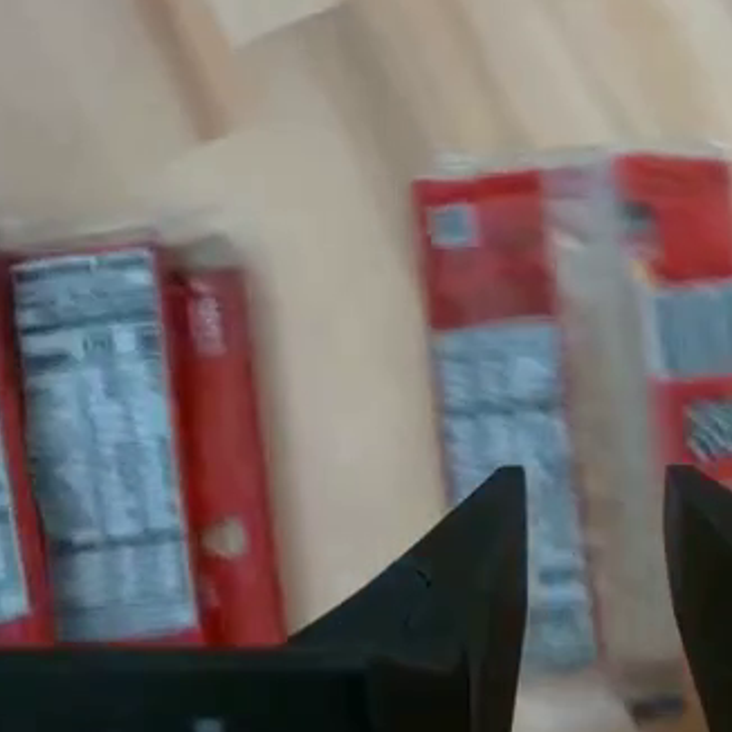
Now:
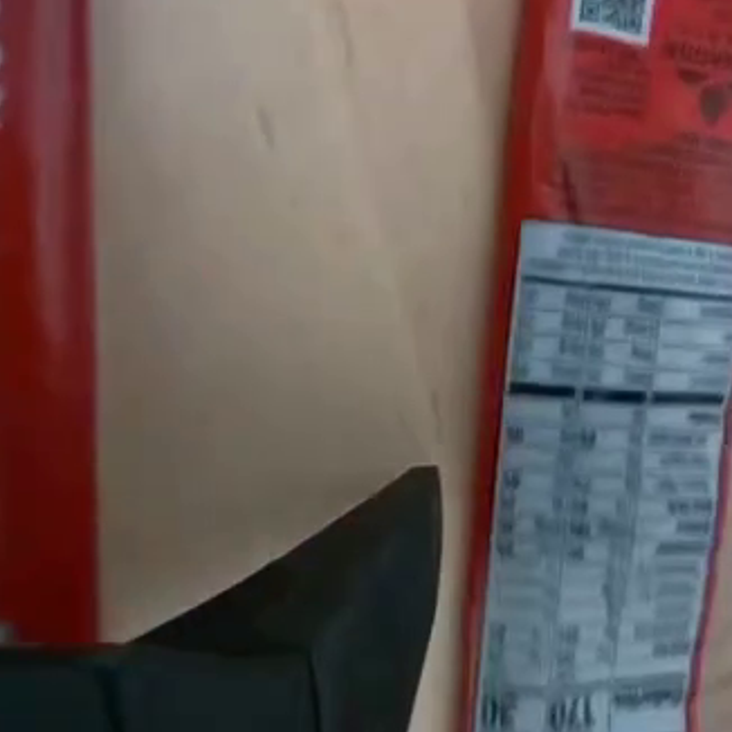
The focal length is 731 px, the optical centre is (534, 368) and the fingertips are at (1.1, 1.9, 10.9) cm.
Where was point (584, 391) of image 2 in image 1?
[480, 410]
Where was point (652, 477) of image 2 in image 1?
[528, 450]
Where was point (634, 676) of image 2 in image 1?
[548, 563]
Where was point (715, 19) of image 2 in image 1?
[505, 220]
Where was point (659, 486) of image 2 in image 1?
[533, 454]
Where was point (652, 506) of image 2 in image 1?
[531, 464]
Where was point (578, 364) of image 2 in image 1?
[473, 397]
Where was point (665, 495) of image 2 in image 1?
[538, 458]
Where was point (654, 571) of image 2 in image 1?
[543, 502]
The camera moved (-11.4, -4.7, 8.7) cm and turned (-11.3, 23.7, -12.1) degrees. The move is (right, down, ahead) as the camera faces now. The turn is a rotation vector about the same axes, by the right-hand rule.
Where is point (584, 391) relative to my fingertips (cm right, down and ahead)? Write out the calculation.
In image 1: (480, 410)
Lens distortion: small
With the camera's turn undone = (480, 410) rotated by (11.3, -23.7, 12.1) degrees = (153, 210)
Disparity in x = 153 − 584 = -431 px
Pixels from centre = 153 − 534 = -381 px
Depth = (focal length × move right − pixels from centre × move ahead) ÷ disparity = (731 × (-11.4) − (-381) × 8.7) ÷ (-431) = (-8333.4 − (-3314.7)) ÷ (-431) = -5018.7 ÷ (-431) = 11.6 cm
Right of the camera = (x − centre x) × depth ÷ focal length = (584 − 534) × 11.6 ÷ 731 = 0.8 cm
Down from the camera = (y − centre y) × depth ÷ focal length = (391 − 368) × 11.6 ÷ 731 = 0.4 cm
From the fingertips = (right, down, depth) − fingertips = (0.8, 0.4, 11.6) − (1.1, 1.9, 10.9) = (-0.3, -1.5, 0.7) cm
Would closing now pinch that exact spot? maybe
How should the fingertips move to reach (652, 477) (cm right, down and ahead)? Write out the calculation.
In image 1: (528, 450)
Lens distortion: small
With the camera's turn undone = (528, 450) rotated by (11.3, -23.7, 12.1) degrees = (204, 267)
Disparity in x = 204 − 652 = -448 px
Pixels from centre = 204 − 534 = -330 px
Depth = (focal length × move right − pixels from centre × move ahead) ÷ disparity = (731 × (-11.4) − (-330) × 8.7) ÷ (-448) = (-8333.4 − (-2871)) ÷ (-448) = -5462.4 ÷ (-448) = 12.2 cm
Right of the camera = (x − centre x) × depth ÷ focal length = (652 − 534) × 12.2 ÷ 731 = 2.0 cm
Down from the camera = (y − centre y) × depth ÷ focal length = (477 − 368) × 12.2 ÷ 731 = 1.8 cm
From the fingertips = (right, down, depth) − fingertips = (2.0, 1.8, 12.2) − (1.1, 1.9, 10.9) = (0.9, -0.1, 1.3) cm
Would closing now pinch that exact spot? maybe
